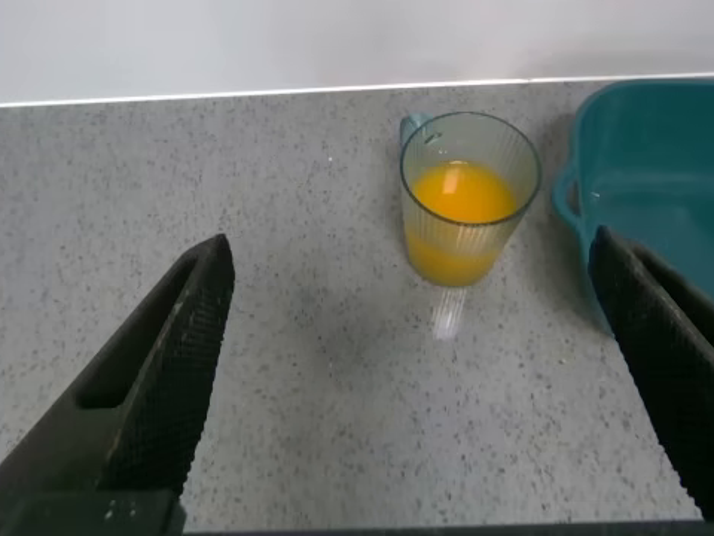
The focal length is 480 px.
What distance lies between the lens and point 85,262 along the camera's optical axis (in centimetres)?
40.1

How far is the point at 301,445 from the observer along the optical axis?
326 millimetres

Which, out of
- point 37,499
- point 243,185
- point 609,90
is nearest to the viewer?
point 37,499

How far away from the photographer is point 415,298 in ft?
1.20

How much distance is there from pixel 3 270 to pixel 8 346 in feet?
0.23

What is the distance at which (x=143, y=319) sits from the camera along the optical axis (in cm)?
9.3

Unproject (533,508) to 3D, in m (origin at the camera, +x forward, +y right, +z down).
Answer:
(0.299, 0.112, 0.152)

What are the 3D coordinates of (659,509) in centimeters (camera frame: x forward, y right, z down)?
(29.3, 19.1, 15.2)

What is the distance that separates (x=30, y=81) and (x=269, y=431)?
1.319 ft

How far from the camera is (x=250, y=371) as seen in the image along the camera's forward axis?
1.153 feet

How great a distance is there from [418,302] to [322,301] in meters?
0.07

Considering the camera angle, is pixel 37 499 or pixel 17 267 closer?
pixel 37 499

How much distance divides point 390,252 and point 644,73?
309 mm

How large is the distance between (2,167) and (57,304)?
16.5 cm

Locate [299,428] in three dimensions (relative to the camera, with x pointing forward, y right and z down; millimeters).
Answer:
(332, -39, 110)

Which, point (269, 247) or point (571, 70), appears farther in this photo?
point (571, 70)

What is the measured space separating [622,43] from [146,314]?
1.568 feet

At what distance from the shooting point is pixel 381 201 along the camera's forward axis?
1.331 ft

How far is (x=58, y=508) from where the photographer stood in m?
0.06

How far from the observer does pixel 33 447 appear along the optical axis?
0.236 feet

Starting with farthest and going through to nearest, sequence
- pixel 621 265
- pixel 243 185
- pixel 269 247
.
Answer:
pixel 243 185
pixel 269 247
pixel 621 265

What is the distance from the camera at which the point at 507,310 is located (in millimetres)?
356

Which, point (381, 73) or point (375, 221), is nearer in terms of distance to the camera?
point (375, 221)
